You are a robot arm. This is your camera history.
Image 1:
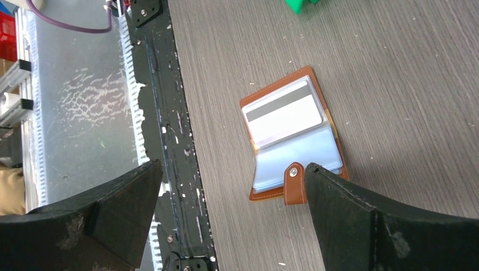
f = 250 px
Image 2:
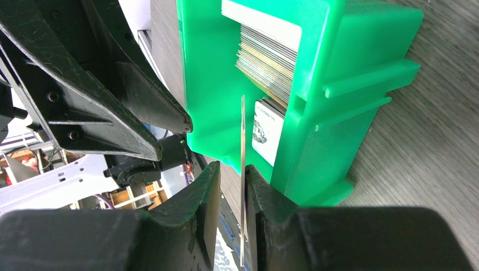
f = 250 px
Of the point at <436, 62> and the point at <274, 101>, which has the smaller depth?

point at <436, 62>

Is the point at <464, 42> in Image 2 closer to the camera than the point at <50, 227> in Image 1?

Nope.

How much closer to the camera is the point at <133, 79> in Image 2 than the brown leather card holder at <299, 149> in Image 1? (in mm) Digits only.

98

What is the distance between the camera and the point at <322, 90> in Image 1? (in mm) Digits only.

287

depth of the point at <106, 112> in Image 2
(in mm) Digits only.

150

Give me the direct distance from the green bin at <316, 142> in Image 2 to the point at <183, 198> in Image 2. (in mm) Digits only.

61

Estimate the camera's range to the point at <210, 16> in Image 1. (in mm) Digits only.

376

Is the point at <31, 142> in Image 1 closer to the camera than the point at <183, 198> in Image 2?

Nope.

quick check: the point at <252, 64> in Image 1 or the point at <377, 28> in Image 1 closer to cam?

point at <377, 28> in Image 1

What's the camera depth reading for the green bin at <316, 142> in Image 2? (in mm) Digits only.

106

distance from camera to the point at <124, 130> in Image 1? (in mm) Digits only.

455

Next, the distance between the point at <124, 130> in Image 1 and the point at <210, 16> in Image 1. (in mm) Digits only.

255

